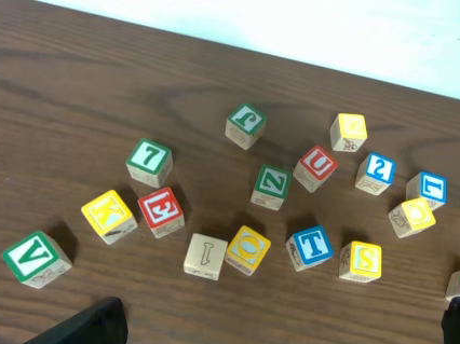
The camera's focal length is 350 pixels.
The block at pixel column 36, row 259 lies to the gripper's left.
The yellow cube at pixel column 247, row 249 is located 0.207 meters from the end effector's fingertips.
The block at pixel column 36, row 259 lies at roughly 0.262 meters from the camera.
